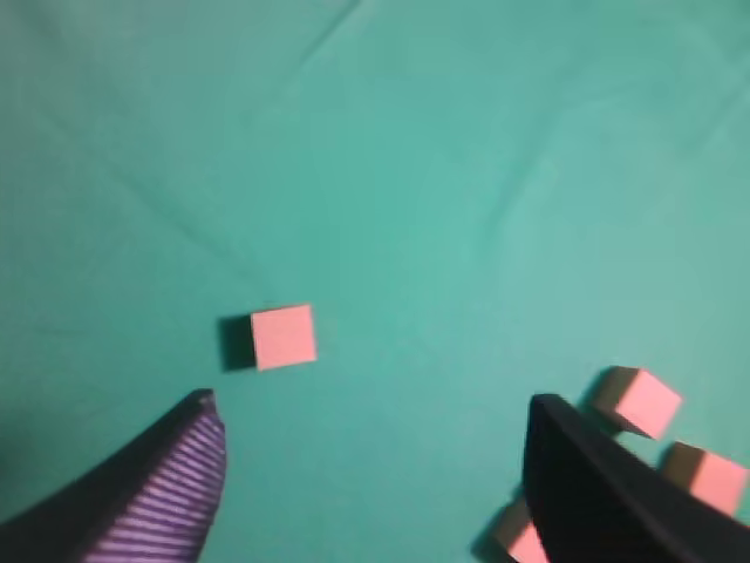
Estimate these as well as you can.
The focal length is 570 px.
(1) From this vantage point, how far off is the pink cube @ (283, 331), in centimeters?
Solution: About 31.4 cm
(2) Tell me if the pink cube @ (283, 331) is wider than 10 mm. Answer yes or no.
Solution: Yes
